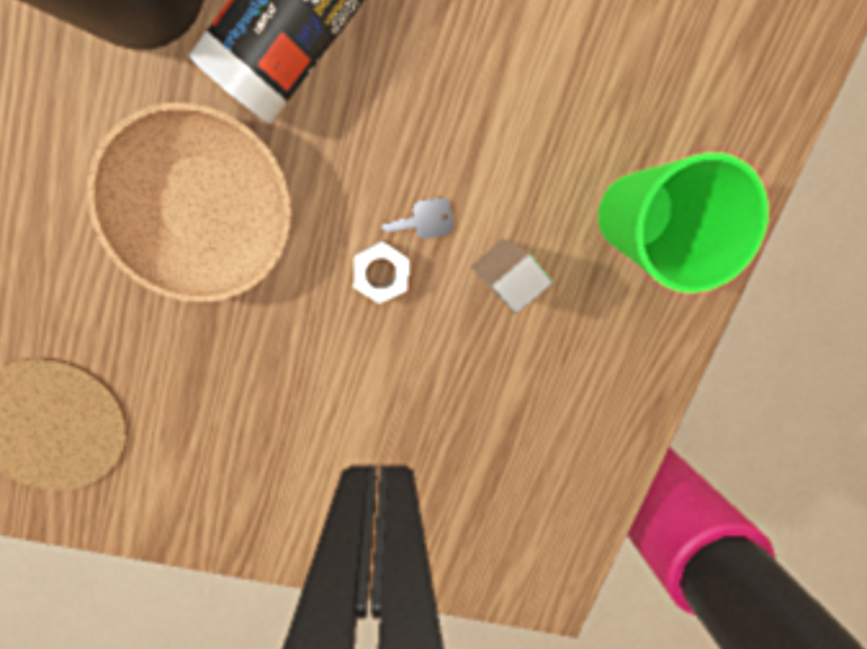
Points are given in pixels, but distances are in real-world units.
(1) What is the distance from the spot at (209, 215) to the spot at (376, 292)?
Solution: approximately 11 cm
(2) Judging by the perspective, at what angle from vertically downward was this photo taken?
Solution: approximately 18°
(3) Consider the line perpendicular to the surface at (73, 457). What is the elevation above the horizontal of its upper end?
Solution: approximately 90°
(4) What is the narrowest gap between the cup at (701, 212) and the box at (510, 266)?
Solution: approximately 5 cm
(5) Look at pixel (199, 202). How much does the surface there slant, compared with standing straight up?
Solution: approximately 90°
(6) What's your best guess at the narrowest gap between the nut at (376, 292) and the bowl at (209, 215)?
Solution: approximately 4 cm
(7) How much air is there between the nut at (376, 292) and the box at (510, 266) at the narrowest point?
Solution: approximately 4 cm
